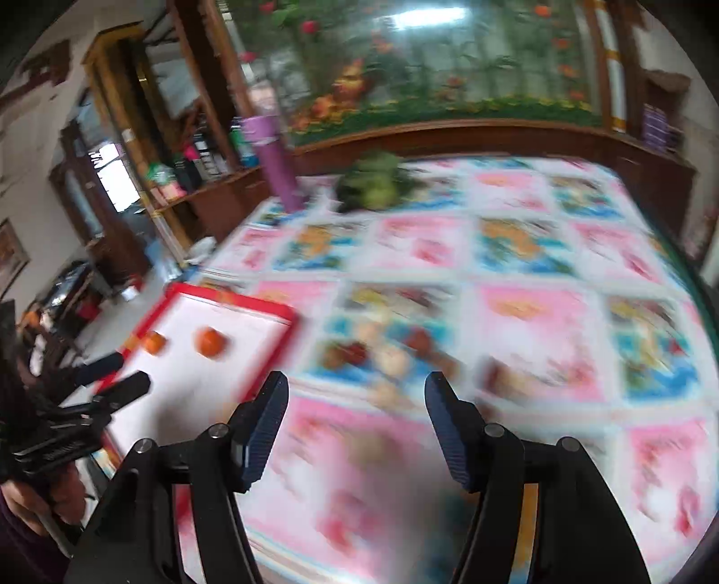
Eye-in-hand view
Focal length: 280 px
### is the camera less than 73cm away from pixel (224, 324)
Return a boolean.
true

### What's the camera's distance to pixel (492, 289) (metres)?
Looks like 0.252m.

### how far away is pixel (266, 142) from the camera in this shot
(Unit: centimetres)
It's roughly 43.6cm from the lens.

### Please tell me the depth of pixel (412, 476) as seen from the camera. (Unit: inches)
About 6.2in.

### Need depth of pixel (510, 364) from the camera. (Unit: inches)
I'd estimate 7.6in.

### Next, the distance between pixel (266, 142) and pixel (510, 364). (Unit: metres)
It's about 0.516m.

